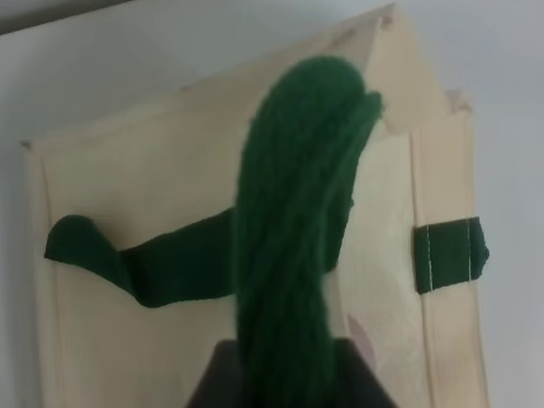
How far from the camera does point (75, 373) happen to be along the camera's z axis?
42.3 cm

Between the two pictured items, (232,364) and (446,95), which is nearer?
(232,364)

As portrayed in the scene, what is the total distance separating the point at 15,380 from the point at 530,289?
11.77 inches

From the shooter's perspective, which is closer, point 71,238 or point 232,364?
point 232,364

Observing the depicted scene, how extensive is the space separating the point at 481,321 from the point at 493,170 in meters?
0.09

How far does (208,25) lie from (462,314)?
0.788ft

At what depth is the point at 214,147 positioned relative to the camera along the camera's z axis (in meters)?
0.43

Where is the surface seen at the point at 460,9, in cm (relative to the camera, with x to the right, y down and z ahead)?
(12.3, -12.6, 50.5)

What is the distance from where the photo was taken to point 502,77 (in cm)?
48.9

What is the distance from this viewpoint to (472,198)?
0.46 meters

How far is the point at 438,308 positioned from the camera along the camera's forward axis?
0.43 meters

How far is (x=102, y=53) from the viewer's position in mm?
493

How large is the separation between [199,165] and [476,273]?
17.0cm

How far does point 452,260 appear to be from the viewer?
439 millimetres

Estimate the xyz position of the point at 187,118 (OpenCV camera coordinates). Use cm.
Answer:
(-4.9, -4.9, 44.1)

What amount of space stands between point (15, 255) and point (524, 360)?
0.30m

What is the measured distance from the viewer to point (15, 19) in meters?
0.56

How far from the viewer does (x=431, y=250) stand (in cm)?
43.5

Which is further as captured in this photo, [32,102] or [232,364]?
[32,102]

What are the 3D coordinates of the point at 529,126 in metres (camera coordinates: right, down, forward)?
(0.158, -0.048, 0.478)

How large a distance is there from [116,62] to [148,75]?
23 mm
